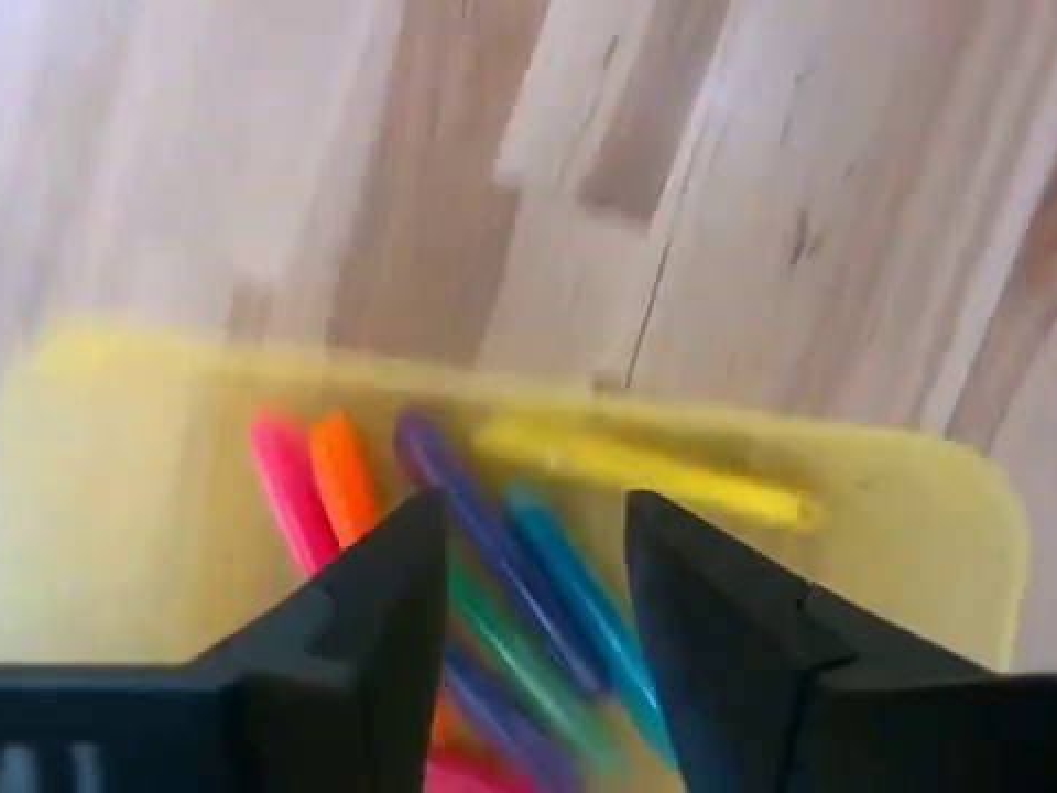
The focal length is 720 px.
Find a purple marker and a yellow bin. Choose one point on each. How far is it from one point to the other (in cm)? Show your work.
Purple marker: at (428, 461), depth ≈ 19.0 cm
Yellow bin: at (135, 569), depth ≈ 20.2 cm
Difference across the image ≈ 9.0 cm
Depth difference = 20.2 - 19.0 = 1.2 cm
Total distance = sqrt(difference across the image^2 + depth difference^2) = sqrt(9.0^2 + 1.2^2) = 9.1 cm
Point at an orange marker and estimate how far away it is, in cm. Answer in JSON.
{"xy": [335, 450], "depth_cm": 17.6}
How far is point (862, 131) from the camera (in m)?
0.180
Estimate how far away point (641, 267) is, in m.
0.187
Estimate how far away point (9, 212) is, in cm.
20.0
